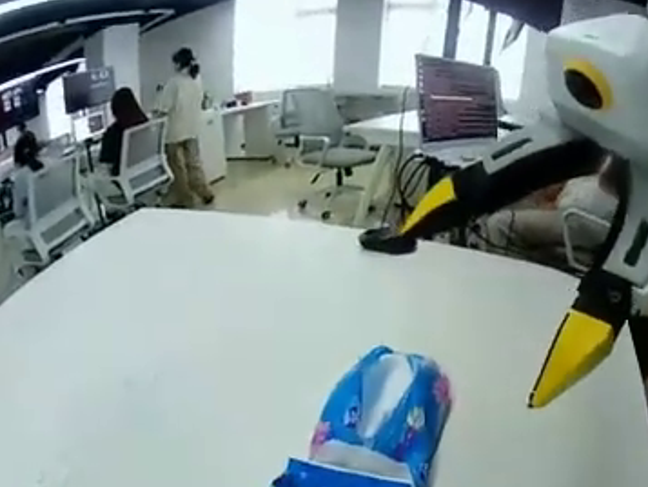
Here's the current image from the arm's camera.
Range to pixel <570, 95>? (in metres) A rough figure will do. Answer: 0.14 m.
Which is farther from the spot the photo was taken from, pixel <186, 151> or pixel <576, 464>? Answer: Pixel <186, 151> lies farther out.
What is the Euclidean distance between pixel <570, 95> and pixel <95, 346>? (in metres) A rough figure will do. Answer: Roughly 0.60 m.
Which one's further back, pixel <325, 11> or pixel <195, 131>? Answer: That's pixel <325, 11>.
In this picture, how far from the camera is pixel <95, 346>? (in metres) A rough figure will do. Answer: The camera is 0.48 m from pixel <95, 346>.
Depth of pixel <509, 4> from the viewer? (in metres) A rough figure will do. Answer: Close to 0.73 m.
